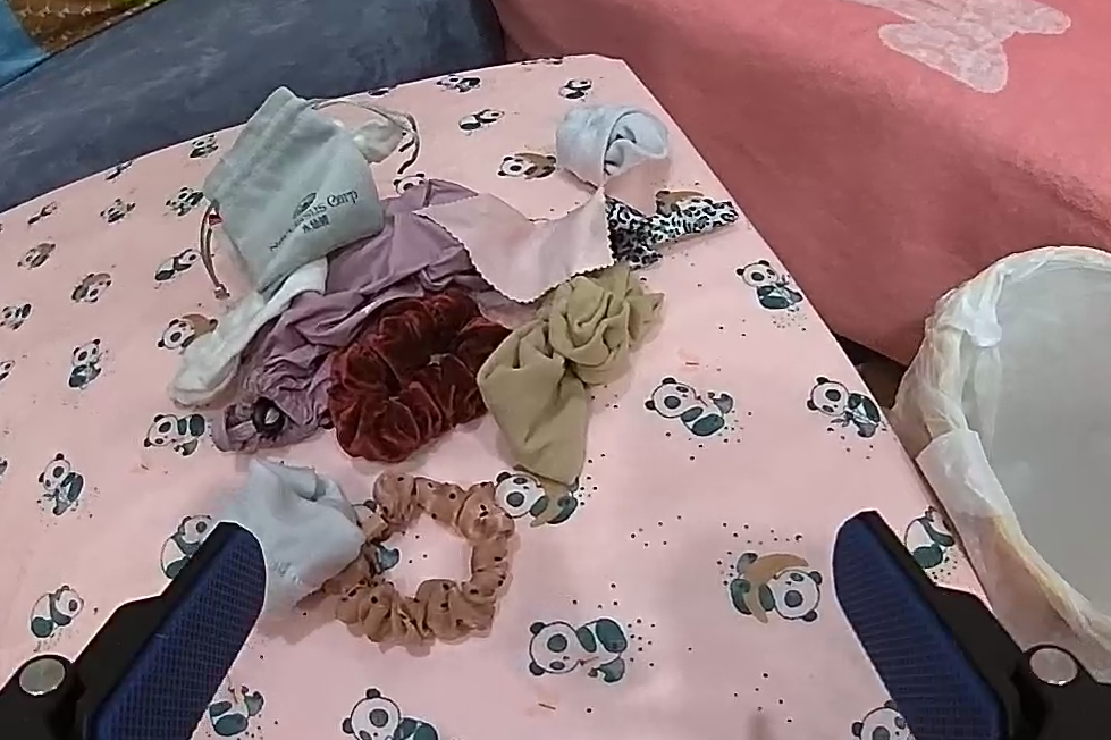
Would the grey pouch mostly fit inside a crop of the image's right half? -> no
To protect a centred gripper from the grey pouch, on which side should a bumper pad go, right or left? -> left
